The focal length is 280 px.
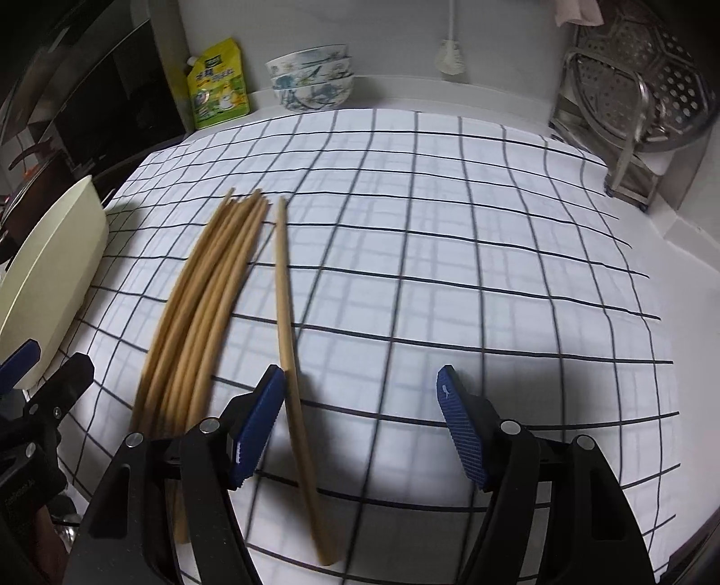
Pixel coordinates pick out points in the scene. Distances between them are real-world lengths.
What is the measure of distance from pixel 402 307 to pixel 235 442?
0.104 m

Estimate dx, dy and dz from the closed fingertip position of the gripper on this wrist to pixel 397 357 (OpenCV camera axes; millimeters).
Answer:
(16, -12, 1)

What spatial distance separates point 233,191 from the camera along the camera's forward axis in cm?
21.6

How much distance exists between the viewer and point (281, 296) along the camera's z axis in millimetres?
151

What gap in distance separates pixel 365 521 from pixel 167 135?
0.655 meters

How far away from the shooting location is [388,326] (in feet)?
0.458

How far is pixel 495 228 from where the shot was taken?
173 millimetres

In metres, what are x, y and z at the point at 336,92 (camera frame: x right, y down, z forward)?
(-0.033, -0.281, 0.281)

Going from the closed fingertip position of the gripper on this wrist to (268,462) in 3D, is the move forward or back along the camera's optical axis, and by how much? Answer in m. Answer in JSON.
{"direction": "back", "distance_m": 0.024}

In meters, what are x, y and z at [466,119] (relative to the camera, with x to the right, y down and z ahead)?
(0.111, -0.197, 0.226)

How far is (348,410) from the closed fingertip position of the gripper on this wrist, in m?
0.016

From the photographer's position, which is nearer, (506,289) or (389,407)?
(389,407)

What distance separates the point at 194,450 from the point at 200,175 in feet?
1.026

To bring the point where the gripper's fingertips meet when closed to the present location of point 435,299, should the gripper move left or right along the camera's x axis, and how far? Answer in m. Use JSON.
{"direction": "right", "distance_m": 0.039}

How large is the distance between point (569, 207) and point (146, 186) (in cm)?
51.2

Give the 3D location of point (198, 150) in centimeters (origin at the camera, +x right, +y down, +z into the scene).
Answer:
(-23.0, -22.0, 29.4)

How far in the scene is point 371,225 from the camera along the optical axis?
0.181m

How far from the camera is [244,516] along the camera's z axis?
9.0 centimetres

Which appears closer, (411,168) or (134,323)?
(134,323)

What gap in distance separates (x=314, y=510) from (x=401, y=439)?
4.9 centimetres

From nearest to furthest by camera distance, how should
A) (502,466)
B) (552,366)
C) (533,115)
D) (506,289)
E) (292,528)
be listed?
1. (502,466)
2. (292,528)
3. (552,366)
4. (506,289)
5. (533,115)

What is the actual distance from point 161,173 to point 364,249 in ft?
1.153

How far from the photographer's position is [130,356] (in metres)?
0.138

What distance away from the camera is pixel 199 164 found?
0.273 meters

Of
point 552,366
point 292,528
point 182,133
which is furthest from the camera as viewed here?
point 182,133

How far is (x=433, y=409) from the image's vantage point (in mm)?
115

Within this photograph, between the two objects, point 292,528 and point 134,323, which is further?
point 134,323
